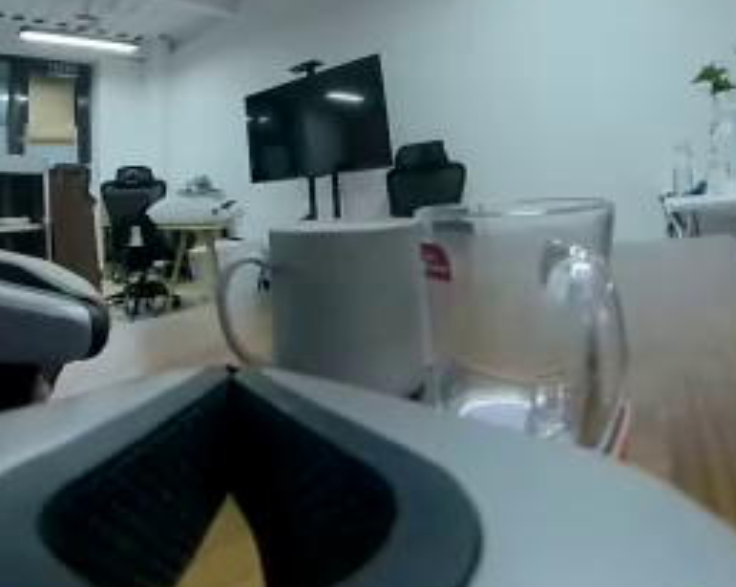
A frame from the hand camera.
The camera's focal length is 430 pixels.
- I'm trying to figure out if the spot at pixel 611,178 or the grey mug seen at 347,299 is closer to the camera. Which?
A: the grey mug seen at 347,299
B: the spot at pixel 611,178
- A
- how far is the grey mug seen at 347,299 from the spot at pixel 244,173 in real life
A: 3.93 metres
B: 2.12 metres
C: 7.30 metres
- A
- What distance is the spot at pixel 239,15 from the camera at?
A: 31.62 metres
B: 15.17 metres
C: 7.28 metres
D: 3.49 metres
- D
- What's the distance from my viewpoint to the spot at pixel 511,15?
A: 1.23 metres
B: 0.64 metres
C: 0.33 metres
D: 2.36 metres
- D
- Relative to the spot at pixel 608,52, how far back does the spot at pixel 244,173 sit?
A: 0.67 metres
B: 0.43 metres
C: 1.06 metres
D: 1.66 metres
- D
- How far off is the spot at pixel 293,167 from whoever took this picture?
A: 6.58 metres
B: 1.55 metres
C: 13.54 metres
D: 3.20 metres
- D
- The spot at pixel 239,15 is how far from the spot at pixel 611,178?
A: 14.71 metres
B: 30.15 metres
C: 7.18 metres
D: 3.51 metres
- D
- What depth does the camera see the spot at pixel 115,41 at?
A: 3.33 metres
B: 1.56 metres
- A
